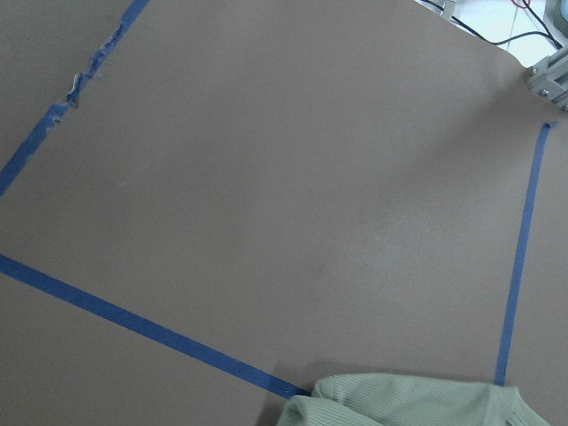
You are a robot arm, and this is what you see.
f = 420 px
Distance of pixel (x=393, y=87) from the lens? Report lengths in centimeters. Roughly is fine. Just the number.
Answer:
39
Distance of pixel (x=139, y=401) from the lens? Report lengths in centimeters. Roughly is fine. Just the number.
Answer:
26
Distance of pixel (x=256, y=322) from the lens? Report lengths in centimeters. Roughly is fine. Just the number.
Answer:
29
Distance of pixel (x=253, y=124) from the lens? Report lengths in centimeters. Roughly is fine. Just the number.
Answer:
34
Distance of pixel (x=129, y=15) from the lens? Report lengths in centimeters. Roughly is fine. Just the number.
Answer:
34
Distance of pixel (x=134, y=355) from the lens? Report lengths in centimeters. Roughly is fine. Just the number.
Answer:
26
